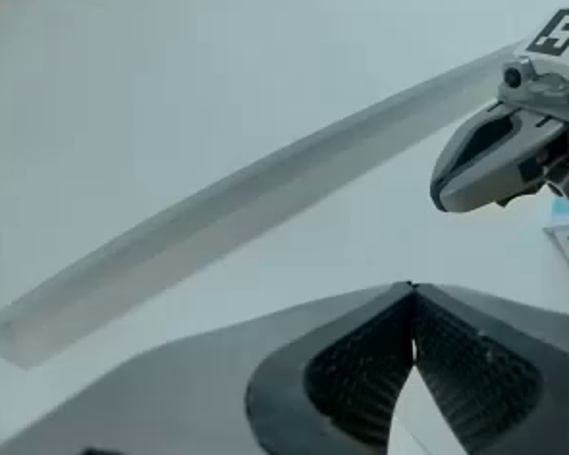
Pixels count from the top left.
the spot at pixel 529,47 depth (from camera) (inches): 6
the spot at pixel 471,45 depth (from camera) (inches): 27
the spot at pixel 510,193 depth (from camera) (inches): 7
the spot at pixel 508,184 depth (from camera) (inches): 7
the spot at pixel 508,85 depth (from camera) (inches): 7
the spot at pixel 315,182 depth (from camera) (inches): 34
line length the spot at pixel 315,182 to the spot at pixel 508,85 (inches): 27
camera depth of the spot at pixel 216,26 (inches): 27
